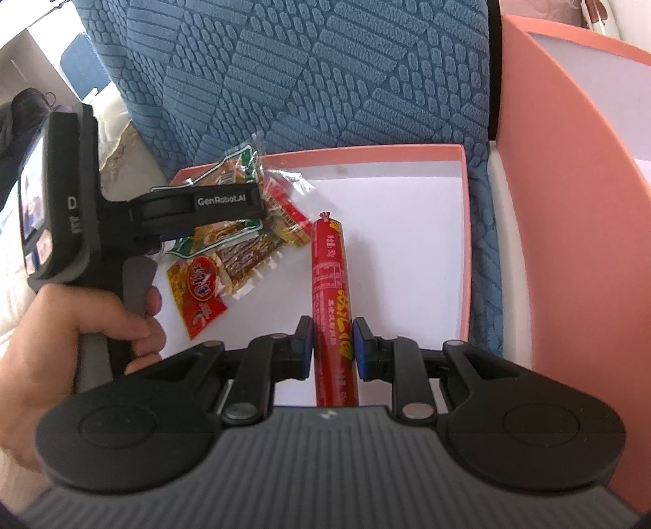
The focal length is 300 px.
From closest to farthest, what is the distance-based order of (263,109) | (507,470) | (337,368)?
(507,470)
(337,368)
(263,109)

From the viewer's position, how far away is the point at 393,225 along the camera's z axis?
0.21m

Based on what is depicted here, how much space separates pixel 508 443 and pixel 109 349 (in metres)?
0.16

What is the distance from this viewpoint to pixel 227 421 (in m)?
0.05

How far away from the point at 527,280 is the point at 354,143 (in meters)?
0.17

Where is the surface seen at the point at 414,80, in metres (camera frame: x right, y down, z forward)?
(0.059, -0.127, 0.186)

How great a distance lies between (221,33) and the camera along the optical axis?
17.7 centimetres

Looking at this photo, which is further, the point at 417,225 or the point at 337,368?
the point at 417,225

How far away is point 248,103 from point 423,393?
9.92 inches

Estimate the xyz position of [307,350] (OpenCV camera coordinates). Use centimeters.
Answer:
(-0.9, 3.3, 10.1)

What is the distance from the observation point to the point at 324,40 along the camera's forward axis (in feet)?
0.57

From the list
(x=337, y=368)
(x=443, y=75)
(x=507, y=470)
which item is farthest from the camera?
(x=443, y=75)

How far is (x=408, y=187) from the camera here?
0.745 ft

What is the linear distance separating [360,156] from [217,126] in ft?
0.46

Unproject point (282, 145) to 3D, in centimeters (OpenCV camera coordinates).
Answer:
(-4.6, -10.1, 25.9)

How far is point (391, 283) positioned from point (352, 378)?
0.290 feet

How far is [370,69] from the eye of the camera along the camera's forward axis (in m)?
0.19

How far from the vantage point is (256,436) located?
4.8 centimetres

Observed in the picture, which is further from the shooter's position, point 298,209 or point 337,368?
point 298,209

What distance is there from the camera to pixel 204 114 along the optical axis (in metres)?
0.24

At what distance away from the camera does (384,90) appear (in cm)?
19.9

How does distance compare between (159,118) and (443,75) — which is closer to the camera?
(443,75)

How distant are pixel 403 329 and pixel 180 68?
28.0 cm
